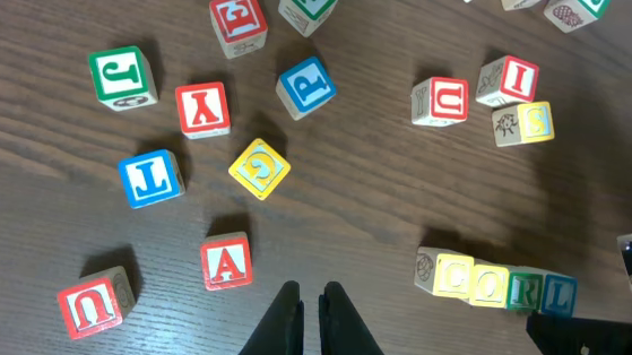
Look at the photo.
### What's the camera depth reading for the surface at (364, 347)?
Approximately 64 millimetres.

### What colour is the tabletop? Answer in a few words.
Dark brown.

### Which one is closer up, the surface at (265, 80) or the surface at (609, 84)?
The surface at (265, 80).

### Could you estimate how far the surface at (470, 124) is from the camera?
That's 304 millimetres.

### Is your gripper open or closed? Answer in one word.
Open

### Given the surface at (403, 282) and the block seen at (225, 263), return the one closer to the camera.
The block seen at (225, 263) is closest.

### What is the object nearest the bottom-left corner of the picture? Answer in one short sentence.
It is a toy letter block with a red-framed face.

